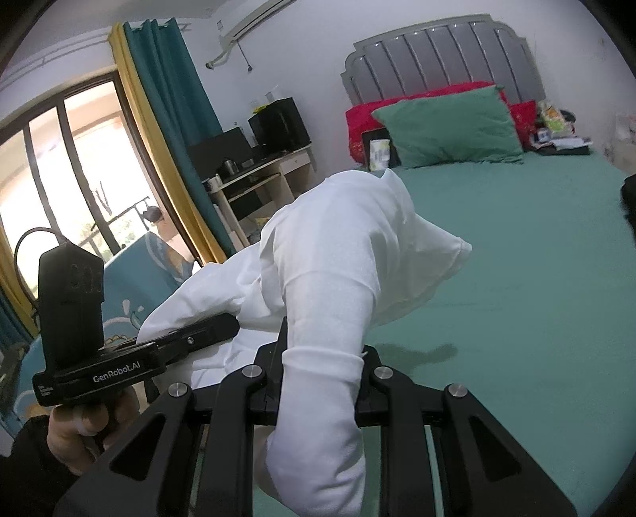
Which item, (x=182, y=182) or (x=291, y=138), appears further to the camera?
(x=291, y=138)

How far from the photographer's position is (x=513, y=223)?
41.3 cm

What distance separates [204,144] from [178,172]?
0.36 metres

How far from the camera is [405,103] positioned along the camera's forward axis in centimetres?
93.7

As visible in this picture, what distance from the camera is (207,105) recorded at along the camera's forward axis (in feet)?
4.95

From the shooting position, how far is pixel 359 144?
1273 mm

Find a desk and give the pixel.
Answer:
[262,171]

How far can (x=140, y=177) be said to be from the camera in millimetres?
2271

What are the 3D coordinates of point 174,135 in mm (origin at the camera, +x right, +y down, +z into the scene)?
(-922, -830, 1220)

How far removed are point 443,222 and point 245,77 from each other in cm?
223.8

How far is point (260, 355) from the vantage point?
9.3 centimetres

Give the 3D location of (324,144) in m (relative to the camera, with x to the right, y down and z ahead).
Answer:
(0.063, -0.979, 1.852)

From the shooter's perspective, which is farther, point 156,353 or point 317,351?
point 156,353

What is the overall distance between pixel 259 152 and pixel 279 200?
449 mm

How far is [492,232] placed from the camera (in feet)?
1.39

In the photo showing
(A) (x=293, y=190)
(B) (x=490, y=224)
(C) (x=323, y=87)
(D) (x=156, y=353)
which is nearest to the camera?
(D) (x=156, y=353)

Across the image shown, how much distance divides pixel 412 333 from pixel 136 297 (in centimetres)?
99.1

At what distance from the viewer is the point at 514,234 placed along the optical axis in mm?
383
